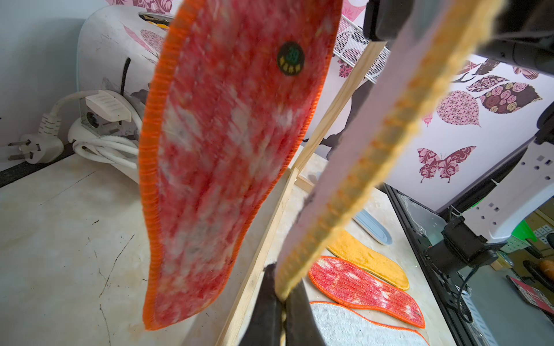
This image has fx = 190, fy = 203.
Can you tell how much farther the camera is from pixel (478, 276) than from pixel (194, 207)? Round it.
Answer: 0.48 metres
What's the as-the-crow-flies distance from pixel (194, 207) to pixel (478, 276)? Round it.
Answer: 0.84 metres
Guess how far pixel (80, 183) is from the lens. Round it.
Answer: 0.26 metres
Would you say pixel (114, 153) sits under 0.48 metres away from the camera? Yes or no?
Answer: yes
